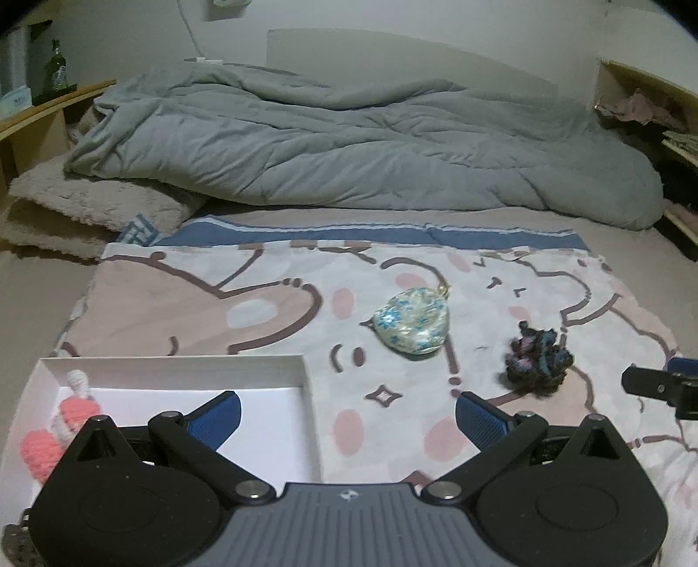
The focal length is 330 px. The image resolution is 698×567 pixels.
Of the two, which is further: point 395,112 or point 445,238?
point 395,112

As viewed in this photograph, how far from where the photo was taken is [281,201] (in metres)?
0.59

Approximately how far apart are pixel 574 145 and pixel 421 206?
70.9 centimetres

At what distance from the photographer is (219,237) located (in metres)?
0.46

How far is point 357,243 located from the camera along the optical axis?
1.543 ft

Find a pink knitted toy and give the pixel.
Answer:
(66,419)

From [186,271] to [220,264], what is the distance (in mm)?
50

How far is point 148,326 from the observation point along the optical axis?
352mm

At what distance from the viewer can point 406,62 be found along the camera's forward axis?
0.82m

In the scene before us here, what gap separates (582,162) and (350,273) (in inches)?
35.60

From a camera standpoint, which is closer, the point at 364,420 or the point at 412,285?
the point at 364,420

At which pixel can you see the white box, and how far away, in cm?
[175,364], 27.5 cm

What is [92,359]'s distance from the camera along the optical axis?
0.25 meters

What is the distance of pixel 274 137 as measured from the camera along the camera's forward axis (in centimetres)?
56.0

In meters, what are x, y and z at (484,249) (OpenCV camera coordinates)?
(0.232, -0.118, 0.516)

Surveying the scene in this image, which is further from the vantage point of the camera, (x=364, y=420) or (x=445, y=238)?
(x=445, y=238)

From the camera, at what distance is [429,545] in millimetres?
45

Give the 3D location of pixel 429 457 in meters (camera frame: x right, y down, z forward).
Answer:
(0.072, 0.125, 0.269)

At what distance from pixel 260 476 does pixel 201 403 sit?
0.10m
